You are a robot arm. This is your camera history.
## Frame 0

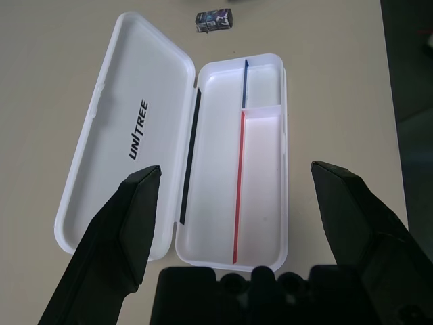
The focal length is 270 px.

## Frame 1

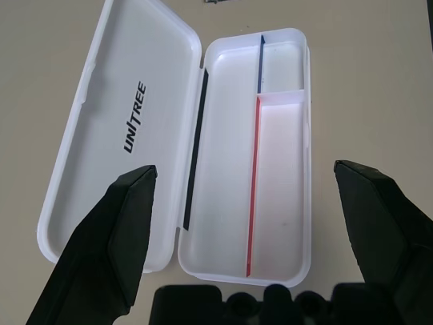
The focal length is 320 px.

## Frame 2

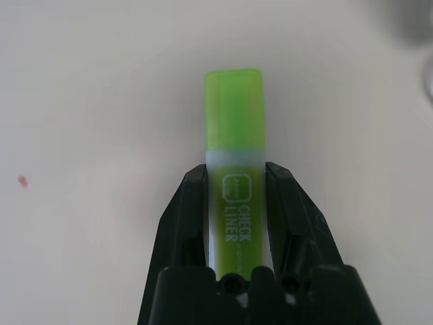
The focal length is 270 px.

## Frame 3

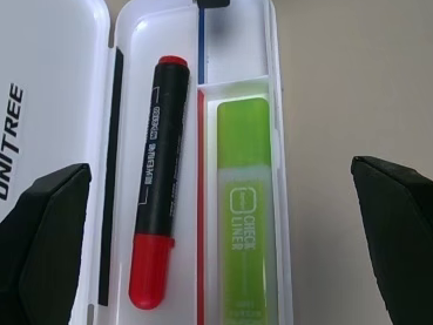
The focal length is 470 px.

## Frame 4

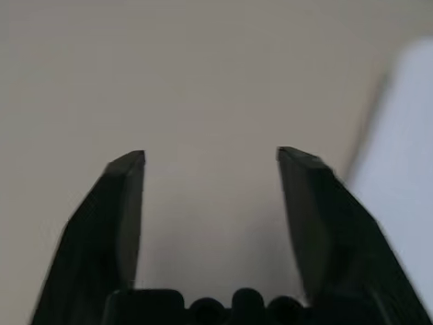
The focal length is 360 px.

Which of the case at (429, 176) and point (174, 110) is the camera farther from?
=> point (174, 110)
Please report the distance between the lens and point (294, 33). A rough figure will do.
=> 275 millimeters
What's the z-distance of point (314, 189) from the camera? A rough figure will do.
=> 98 millimeters
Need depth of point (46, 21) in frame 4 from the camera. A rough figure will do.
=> 352 millimeters
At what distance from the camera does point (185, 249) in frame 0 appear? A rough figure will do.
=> 228 millimeters
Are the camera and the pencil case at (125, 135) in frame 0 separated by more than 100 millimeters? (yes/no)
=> yes
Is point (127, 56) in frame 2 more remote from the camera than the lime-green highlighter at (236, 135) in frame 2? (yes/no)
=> yes
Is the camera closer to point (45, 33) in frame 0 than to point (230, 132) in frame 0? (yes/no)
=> no
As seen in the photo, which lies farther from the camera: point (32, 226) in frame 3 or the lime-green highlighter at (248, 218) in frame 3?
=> the lime-green highlighter at (248, 218) in frame 3
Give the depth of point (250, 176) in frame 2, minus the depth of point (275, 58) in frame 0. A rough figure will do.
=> -155 millimeters
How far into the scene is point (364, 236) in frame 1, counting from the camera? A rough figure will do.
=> 98 millimeters
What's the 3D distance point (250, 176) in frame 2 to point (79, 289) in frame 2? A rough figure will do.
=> 123 millimeters
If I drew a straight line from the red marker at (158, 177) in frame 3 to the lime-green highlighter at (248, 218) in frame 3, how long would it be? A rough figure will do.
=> 46 millimeters
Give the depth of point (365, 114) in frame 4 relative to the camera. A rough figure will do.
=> 222 millimeters
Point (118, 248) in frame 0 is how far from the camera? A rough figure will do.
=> 81 millimeters
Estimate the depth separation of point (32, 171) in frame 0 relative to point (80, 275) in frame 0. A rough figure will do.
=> 243 millimeters
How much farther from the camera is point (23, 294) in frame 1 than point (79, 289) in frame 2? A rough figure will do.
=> 103 millimeters
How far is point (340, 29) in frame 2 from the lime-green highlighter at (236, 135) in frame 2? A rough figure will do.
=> 90 millimeters
